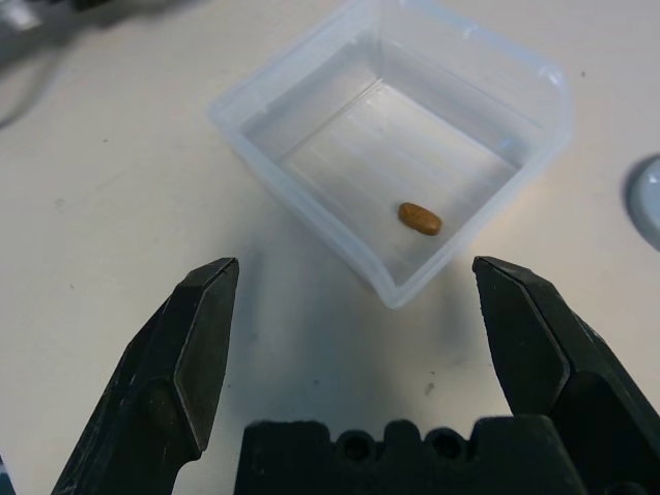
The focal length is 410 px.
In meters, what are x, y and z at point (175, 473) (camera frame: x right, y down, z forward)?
(-0.031, 0.045, 0.081)

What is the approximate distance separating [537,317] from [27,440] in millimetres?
193

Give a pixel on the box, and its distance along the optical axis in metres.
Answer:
(310, 114), 0.217 metres

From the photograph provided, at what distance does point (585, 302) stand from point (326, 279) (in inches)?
4.00

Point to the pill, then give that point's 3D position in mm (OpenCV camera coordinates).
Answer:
[421, 220], at (38, -12, 173)

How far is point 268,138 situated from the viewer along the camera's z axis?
0.215 m

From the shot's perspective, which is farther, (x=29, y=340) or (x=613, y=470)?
(x=29, y=340)

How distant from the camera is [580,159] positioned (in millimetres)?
184

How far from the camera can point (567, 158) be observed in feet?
0.609

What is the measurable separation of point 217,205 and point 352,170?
2.73 inches

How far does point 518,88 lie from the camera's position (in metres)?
0.196

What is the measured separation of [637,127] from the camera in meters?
0.187

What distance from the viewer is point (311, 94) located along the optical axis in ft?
0.731

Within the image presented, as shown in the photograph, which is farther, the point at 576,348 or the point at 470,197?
the point at 470,197

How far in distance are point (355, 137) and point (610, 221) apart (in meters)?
0.119

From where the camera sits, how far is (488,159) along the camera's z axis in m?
0.189

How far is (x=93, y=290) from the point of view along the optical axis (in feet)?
0.627

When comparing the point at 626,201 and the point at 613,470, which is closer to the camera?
the point at 613,470

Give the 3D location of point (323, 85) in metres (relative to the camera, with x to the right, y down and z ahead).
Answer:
(-0.003, -0.089, 0.224)
